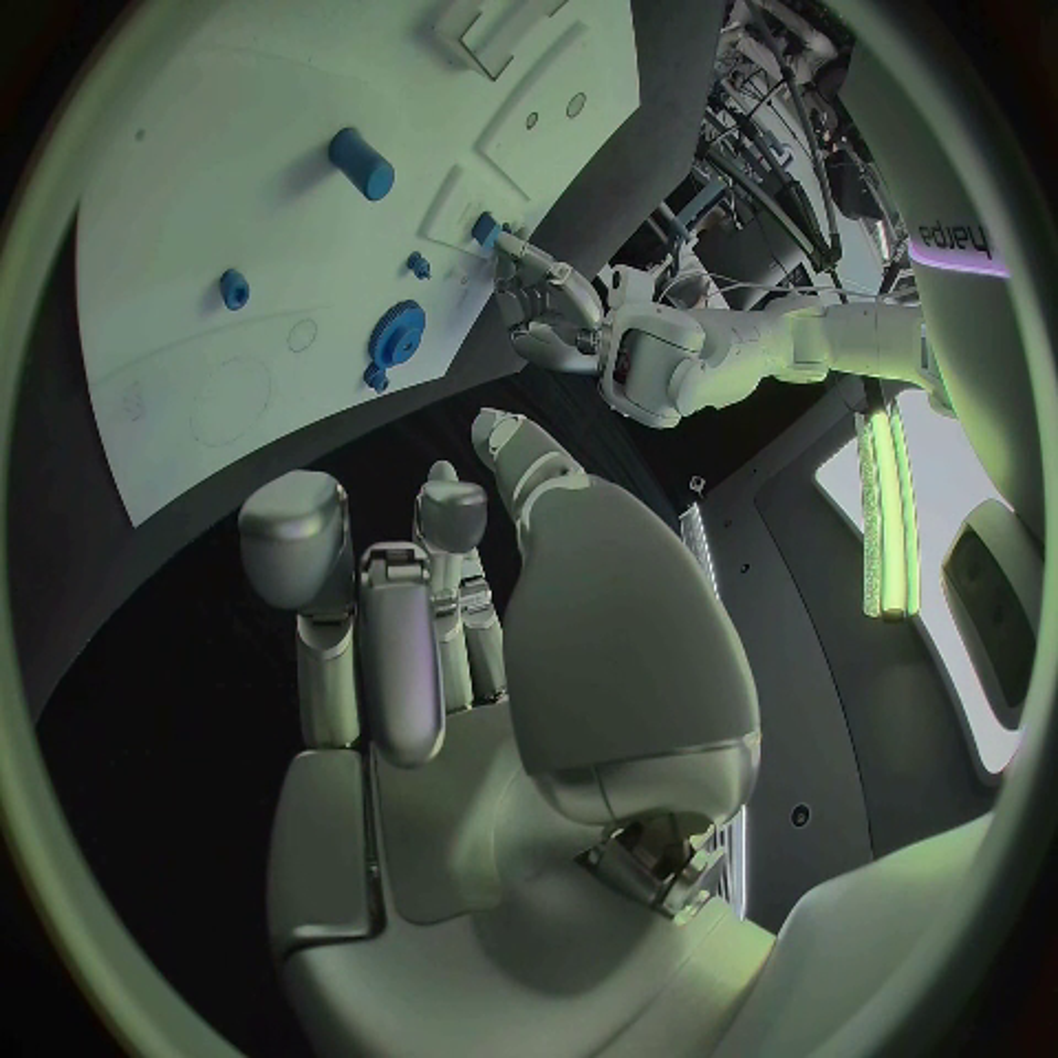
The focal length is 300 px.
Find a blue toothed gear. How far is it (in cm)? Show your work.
Position in the image: (395, 340)
Edge pixels: (364, 376), (419, 307)
Apparent size = √((419 - 364)² + (376 - 307)²) = 88 px
Physical size ≈ 7.8 cm
Depth = focal length · physical size / apparent size = 300 · 7.8 / 88 = 26.6 cm
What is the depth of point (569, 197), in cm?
28.1
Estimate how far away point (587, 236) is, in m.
0.418
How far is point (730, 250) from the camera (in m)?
1.005
